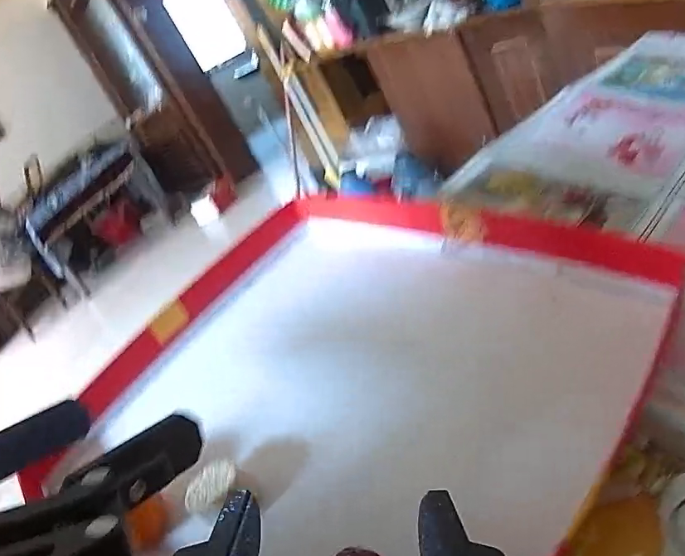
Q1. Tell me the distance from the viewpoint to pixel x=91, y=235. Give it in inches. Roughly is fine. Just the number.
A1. 148

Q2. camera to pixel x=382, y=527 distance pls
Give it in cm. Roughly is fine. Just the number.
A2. 16

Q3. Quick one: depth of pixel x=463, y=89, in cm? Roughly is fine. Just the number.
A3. 143

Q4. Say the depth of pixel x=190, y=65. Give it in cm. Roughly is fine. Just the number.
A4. 336

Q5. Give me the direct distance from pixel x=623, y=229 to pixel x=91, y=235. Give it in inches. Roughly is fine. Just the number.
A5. 163

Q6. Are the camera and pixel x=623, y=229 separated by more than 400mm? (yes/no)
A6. No

